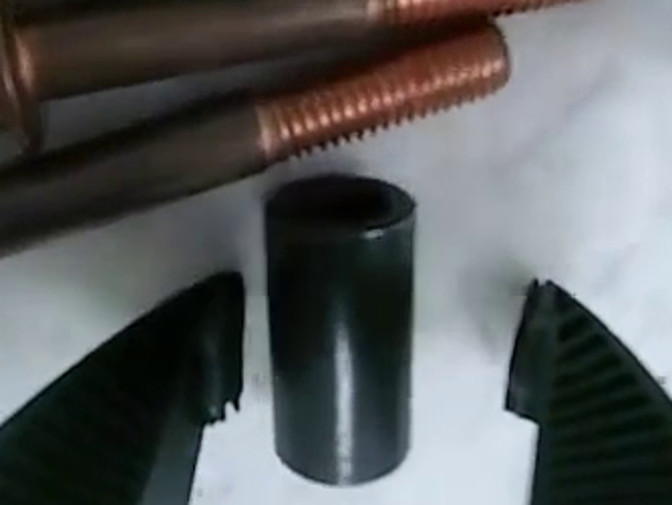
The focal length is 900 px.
foreground pick, pixel 312,23 vs pixel 644,272	Pixel 312,23
proximity winner pixel 292,365 vs pixel 89,495	Pixel 89,495
lens-to-pixel 347,310 distance	11.6 centimeters
range pixel 644,272 to pixel 188,431	7.1 centimeters
distance between pixel 312,23 and pixel 21,393	6.8 centimeters
